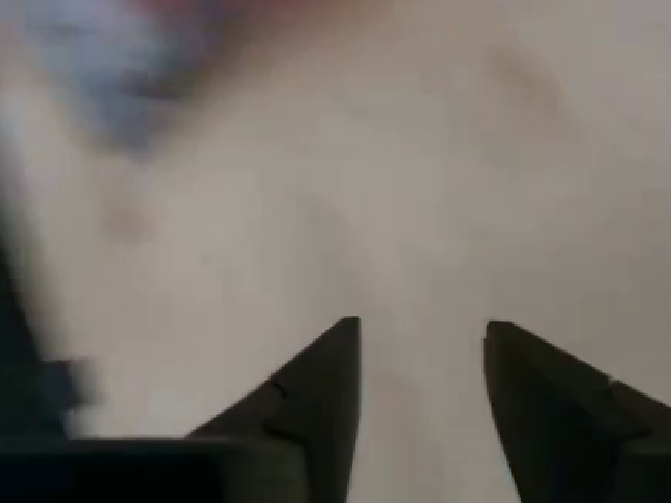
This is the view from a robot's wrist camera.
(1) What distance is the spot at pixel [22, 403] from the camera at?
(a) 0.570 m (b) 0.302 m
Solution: (b)
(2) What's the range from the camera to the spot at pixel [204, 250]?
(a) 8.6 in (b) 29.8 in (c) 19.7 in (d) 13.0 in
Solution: (a)
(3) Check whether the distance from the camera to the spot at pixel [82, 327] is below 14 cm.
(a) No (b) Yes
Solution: (a)
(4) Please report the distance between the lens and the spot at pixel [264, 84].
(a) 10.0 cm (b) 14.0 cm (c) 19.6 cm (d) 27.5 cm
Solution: (c)
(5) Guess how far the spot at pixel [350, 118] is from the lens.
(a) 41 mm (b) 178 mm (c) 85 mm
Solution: (b)
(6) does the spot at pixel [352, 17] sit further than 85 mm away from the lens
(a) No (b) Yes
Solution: (b)
